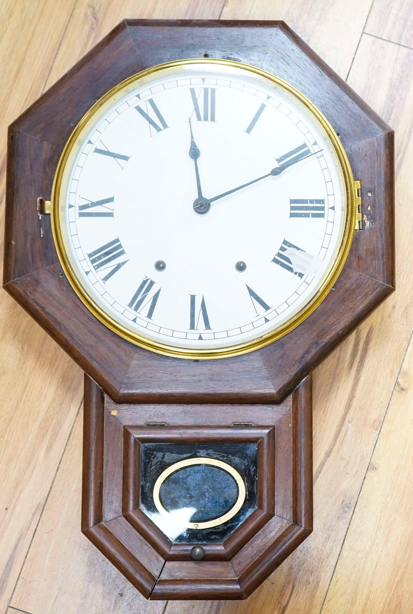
**Question:** Straight-line distance, pixel (411, 60) to the brass bezel near (262, 338), in centimetres?
**Answer:** 42.2

**Question:** Between the convex glass cover near (203, 209) and the mahogany clock frame near (179, 376), how far is it, in centimetres?
**Answer:** 18.6

**Question:** Is the gap between the camera and the convex glass cover near (203, 209) smaller than 200 centimetres? (yes/no)
**Answer:** yes

**Question:** Please verify whether the lens is less than 50 centimetres from the mahogany clock frame near (179, 376). (yes/no)
**Answer:** no

**Question:** the depth at the brass bezel near (262, 338), in centimetres?
**Answer:** 95.1

**Question:** Quick sanity check: the octagonal wooden clock case near (197, 282) more than 43 centimetres out from the camera? (yes/no)
**Answer:** yes

